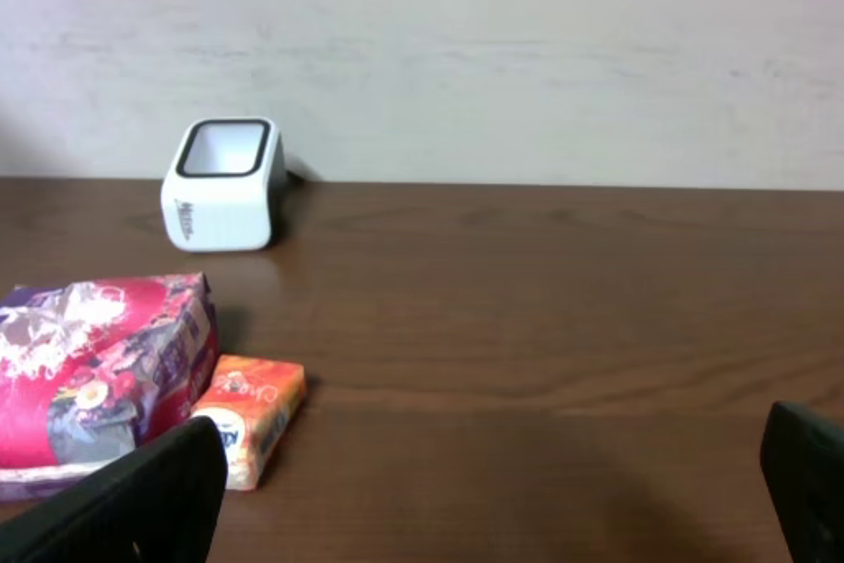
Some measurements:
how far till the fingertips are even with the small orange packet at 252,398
around 150 millimetres
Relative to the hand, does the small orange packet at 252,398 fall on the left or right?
left
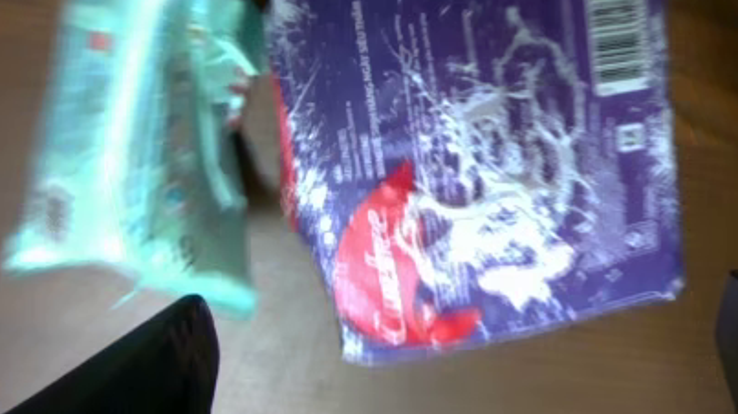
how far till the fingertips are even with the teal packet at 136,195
around 78 millimetres
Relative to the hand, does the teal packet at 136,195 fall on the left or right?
left
